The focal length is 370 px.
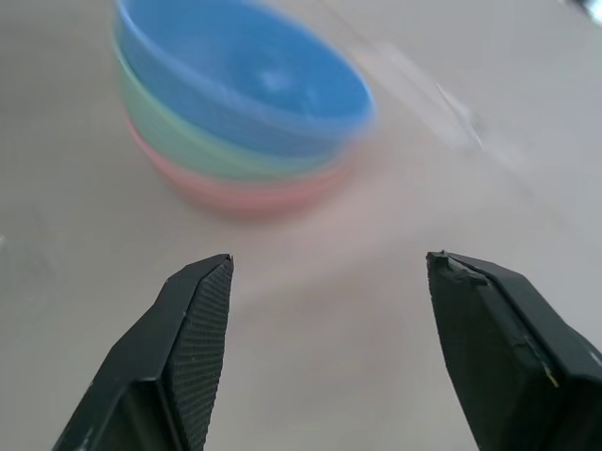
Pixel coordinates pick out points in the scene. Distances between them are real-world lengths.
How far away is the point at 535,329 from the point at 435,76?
0.389 meters

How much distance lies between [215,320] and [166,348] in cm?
2.3

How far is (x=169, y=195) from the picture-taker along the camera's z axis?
228mm

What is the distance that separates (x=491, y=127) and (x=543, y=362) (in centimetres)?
35.9

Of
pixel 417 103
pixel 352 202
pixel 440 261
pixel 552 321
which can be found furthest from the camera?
pixel 417 103

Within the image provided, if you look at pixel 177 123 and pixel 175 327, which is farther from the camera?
pixel 177 123

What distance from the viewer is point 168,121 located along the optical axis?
184mm

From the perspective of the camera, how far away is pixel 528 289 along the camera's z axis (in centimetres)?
7.1

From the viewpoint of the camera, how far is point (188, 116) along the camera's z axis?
0.565 ft

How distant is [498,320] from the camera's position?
0.212 feet

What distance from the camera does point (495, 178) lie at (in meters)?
0.320

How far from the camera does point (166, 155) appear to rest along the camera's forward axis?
20.7 centimetres

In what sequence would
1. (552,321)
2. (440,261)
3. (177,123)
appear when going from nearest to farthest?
(552,321) < (440,261) < (177,123)

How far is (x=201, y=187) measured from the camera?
8.69 inches

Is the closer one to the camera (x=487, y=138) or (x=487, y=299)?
(x=487, y=299)

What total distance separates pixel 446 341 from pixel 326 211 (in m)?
0.170

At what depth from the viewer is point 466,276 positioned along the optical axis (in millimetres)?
77

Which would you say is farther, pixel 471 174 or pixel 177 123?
pixel 471 174

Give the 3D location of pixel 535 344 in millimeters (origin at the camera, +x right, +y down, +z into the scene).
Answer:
(39, 19, 60)

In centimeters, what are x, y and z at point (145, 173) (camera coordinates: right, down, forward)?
(-9.5, -3.3, 23.4)

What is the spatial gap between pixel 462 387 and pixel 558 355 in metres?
0.024

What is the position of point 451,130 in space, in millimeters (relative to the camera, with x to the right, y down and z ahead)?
(146, -89, 345)
